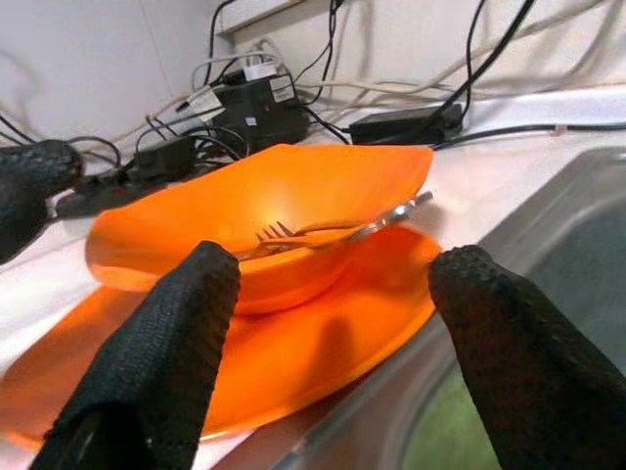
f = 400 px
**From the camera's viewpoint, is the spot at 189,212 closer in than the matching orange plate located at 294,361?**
nope

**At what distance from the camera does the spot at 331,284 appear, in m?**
0.213 meters

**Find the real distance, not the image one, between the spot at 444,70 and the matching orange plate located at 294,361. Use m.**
0.430 meters

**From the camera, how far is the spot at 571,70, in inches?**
15.1 inches

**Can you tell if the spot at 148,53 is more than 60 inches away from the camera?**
nope

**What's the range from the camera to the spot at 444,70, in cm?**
47.7 centimeters

